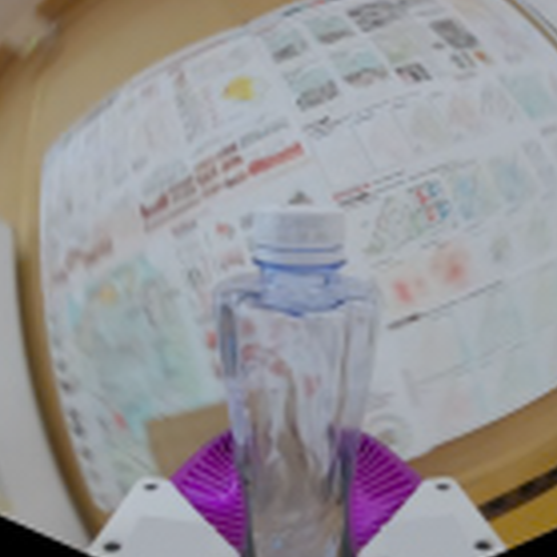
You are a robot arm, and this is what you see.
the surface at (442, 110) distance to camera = 63.4 cm
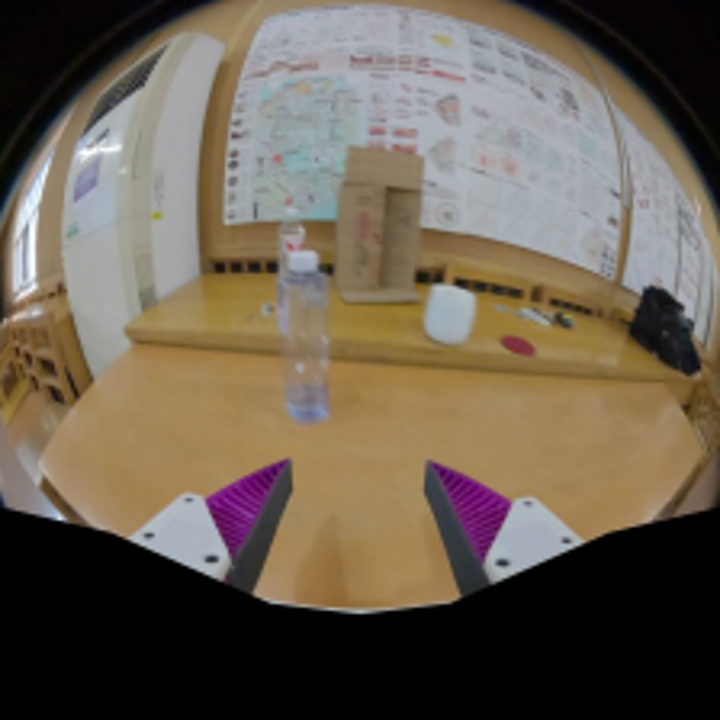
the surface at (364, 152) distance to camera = 56.7 cm
